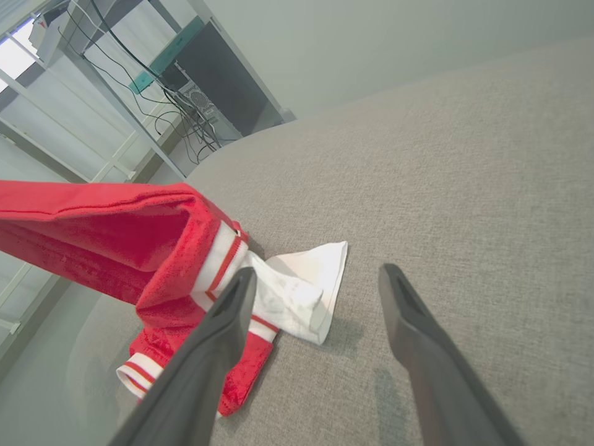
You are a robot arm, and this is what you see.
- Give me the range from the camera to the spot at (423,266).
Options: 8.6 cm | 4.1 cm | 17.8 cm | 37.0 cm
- 17.8 cm
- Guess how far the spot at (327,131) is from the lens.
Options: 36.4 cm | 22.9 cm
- 36.4 cm
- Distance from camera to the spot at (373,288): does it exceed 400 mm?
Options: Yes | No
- No
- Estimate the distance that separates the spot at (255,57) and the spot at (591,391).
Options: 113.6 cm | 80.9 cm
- 80.9 cm
